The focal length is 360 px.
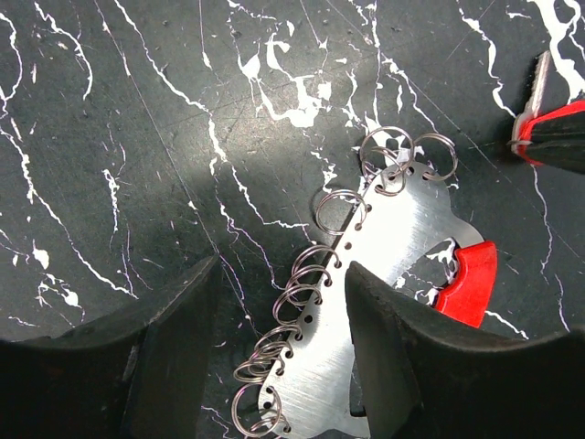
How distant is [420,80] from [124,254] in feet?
0.517

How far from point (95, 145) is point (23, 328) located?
0.292 ft

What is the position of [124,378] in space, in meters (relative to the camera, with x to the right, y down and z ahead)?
(-0.028, 0.027, 0.061)

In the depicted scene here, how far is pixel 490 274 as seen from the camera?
0.179 metres

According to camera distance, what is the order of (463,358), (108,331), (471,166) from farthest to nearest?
(471,166) > (108,331) > (463,358)

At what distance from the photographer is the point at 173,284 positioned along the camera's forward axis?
0.110m

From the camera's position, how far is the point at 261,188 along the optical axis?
0.164 metres

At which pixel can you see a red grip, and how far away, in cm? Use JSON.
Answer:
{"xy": [468, 283], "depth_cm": 17.8}

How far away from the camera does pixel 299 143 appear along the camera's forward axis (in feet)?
0.536

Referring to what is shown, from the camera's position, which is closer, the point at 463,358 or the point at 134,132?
the point at 463,358

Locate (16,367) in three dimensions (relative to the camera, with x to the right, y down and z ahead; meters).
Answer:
(-0.032, 0.017, 0.041)

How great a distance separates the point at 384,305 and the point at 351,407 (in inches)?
4.63

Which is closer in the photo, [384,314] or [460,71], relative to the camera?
[384,314]

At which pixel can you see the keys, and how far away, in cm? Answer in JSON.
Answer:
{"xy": [535, 91], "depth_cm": 17.2}

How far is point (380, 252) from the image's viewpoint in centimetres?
17.3

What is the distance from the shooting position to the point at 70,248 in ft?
0.517

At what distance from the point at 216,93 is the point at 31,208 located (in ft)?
0.308

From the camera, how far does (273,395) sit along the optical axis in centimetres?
17.6

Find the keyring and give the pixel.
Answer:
(342, 211)

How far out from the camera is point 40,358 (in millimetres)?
44
